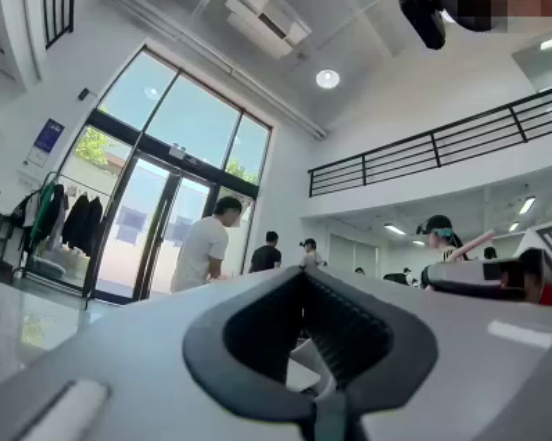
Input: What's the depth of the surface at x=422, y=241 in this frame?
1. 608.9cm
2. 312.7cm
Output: 1
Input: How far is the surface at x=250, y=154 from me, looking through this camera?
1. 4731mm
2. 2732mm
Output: 1
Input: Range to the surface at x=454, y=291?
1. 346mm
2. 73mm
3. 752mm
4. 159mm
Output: 4
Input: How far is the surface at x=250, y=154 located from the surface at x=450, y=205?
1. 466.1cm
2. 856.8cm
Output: 1
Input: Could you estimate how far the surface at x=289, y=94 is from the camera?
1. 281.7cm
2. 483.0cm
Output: 2
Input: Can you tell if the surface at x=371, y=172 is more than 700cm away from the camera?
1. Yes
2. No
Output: 2
